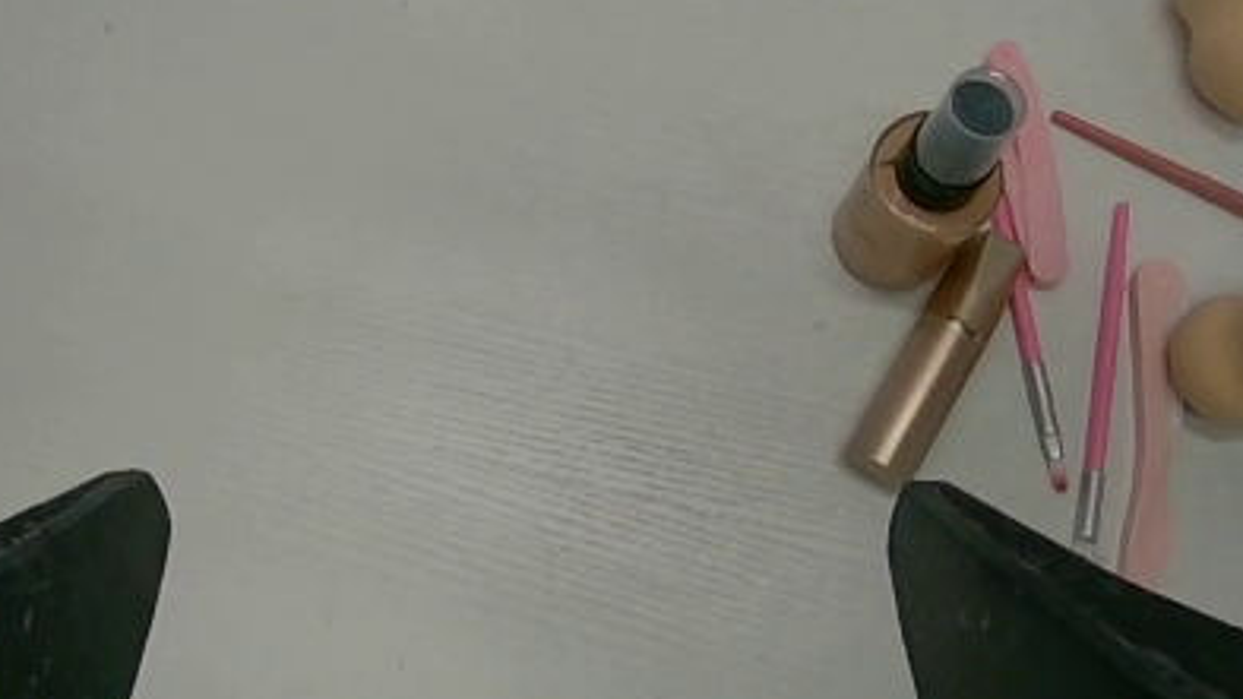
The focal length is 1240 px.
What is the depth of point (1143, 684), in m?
0.085
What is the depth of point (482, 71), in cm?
38.8
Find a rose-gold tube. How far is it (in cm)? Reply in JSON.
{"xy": [906, 419], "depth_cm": 34.4}
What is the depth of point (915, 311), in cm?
36.9
